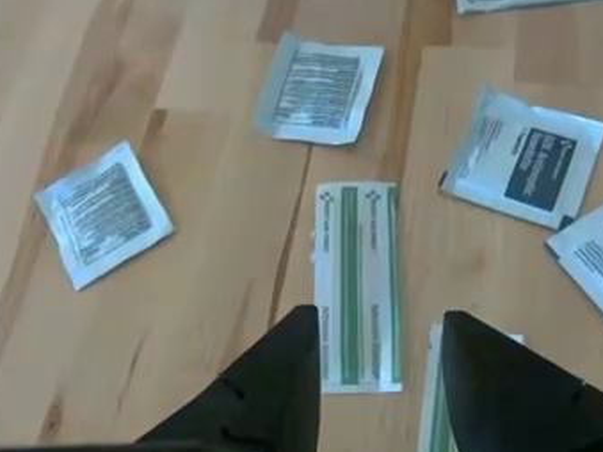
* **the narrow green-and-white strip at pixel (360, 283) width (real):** 1.3 in
